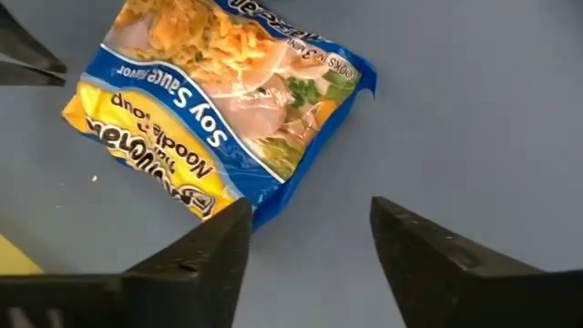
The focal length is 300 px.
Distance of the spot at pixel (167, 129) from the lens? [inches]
~5.4 inches
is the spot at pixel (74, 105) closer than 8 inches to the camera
Yes
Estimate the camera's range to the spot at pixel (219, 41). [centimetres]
~12.6 centimetres
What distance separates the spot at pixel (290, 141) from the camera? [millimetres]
~123 millimetres
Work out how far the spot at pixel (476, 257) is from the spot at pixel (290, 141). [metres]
~0.077 metres
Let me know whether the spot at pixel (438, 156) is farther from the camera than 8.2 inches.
No
